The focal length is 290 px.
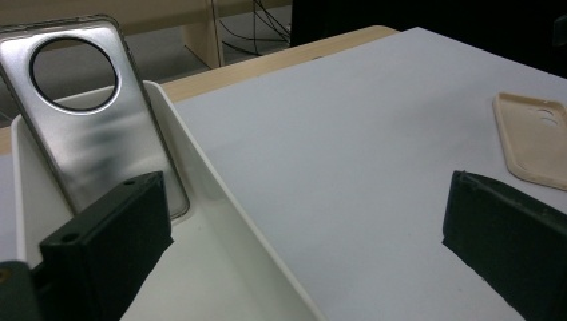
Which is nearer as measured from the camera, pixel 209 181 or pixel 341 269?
pixel 209 181

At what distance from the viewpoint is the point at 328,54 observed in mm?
555

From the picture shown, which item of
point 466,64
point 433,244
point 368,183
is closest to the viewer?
point 433,244

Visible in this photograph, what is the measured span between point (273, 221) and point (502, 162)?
10.27 inches

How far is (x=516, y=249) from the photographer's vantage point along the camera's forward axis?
68mm

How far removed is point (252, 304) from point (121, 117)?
17.1 cm

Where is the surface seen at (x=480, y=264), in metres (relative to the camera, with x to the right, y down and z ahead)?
(0.054, 0.028, 0.078)

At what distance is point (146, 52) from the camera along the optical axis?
6.650 feet

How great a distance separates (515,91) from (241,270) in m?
0.466

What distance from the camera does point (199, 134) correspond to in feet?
1.100

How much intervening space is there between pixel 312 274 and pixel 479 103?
350mm

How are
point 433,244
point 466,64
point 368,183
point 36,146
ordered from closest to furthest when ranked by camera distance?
point 36,146 → point 433,244 → point 368,183 → point 466,64

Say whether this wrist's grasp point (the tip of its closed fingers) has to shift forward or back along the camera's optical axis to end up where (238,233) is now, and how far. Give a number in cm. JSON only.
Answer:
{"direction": "forward", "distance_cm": 5.1}

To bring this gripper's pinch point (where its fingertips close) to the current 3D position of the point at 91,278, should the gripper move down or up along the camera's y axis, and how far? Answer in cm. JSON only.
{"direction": "down", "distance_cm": 1.7}

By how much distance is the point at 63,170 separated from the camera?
0.680ft

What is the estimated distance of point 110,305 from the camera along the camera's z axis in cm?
6.4

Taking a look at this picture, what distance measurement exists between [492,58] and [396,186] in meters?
0.404

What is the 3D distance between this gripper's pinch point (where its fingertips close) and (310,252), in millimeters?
134

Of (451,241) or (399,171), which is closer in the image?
(451,241)

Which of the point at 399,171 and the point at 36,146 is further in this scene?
the point at 399,171

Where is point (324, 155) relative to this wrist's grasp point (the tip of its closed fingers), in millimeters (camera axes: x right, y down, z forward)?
(35, -13, 201)

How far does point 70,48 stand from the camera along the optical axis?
2.037 m

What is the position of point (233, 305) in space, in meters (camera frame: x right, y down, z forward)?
(-0.034, 0.100, 0.200)

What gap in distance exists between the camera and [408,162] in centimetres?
31.0

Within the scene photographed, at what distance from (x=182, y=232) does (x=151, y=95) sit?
114mm

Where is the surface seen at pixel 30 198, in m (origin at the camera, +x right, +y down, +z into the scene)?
(-0.137, 0.020, 0.156)

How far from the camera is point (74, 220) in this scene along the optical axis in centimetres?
6.6
